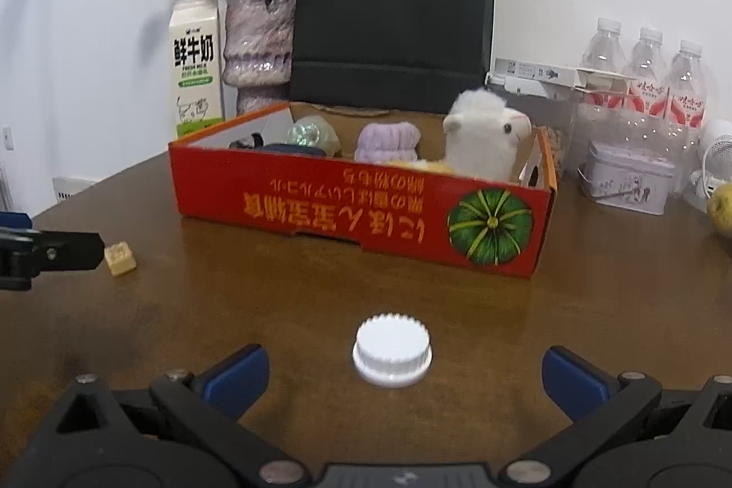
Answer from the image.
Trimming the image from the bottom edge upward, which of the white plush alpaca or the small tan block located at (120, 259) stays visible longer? The white plush alpaca
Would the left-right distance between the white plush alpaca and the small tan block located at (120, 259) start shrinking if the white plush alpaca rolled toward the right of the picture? No
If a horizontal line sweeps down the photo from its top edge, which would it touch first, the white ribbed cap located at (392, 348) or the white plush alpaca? The white plush alpaca
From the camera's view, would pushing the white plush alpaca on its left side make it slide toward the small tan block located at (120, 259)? No
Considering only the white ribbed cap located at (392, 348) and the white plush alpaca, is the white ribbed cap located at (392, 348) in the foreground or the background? The foreground
